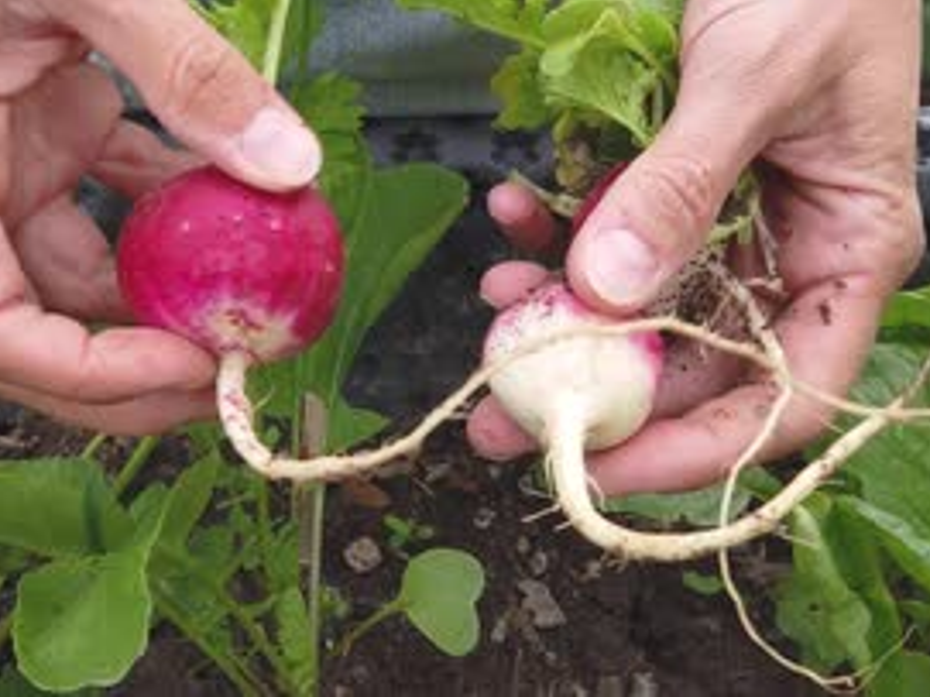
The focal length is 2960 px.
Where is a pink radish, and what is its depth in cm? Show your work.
Position in the image: (235, 279)
Edges: (187, 173), (272, 472)
Apparent size = sqrt((272 - 187)^2 + (472 - 173)^2) = 311 px
Real size: about 7.4 cm
Depth = focal length * real size / apparent size = 2960 * 7.4 / 311 = 70.4 cm
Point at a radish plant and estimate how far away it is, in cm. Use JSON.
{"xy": [561, 90], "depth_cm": 71.4}
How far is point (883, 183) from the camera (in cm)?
73.9
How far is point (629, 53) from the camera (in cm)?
72.7
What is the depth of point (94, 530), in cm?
72.7
